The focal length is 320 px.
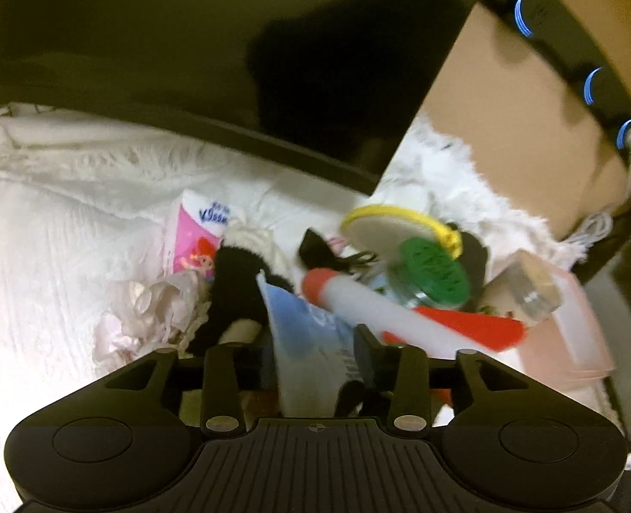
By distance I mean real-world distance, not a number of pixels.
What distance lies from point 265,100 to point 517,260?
0.267m

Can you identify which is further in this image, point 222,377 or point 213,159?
point 213,159

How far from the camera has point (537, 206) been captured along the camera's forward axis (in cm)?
42.9

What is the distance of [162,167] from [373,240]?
0.200 meters

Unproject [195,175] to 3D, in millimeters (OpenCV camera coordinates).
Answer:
(-104, -70, 254)

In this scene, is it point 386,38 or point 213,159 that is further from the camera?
point 213,159

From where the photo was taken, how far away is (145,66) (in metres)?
0.162

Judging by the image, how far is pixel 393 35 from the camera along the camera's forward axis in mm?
164

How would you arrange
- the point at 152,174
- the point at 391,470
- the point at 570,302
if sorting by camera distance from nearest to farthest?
1. the point at 391,470
2. the point at 152,174
3. the point at 570,302

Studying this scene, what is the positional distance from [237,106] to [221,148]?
70 mm

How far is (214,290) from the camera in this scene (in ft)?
0.540

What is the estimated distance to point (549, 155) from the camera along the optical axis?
1.196ft

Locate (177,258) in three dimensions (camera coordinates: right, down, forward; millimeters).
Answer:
(-84, 1, 179)

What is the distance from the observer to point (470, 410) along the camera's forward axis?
0.060m

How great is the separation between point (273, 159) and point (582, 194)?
1.798 ft

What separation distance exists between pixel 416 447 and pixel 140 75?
0.790 feet

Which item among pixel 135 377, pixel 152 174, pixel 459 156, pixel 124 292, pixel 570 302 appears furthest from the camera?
pixel 570 302

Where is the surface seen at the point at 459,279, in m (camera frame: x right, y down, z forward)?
(0.108, 0.017, 0.221)

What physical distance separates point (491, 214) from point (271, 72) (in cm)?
34.9

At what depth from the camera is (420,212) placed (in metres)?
0.328

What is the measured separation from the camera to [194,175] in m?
0.254

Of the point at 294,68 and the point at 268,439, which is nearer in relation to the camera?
the point at 268,439

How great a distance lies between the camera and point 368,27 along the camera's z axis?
160 mm
